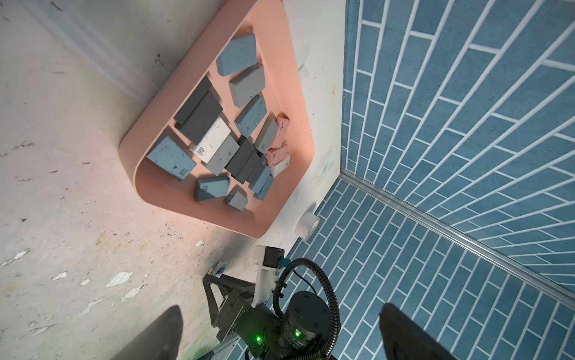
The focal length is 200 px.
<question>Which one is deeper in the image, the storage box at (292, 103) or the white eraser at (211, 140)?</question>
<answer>The storage box.</answer>
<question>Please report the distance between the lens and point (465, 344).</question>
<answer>Approx. 25.2 inches.</answer>
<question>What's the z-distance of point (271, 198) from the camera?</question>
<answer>Approx. 15.4 inches.</answer>
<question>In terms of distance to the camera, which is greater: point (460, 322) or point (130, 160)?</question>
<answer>Point (460, 322).</answer>
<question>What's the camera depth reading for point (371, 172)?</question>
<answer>Approx. 29.9 inches.</answer>
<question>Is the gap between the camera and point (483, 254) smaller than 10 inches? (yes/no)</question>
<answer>No.</answer>
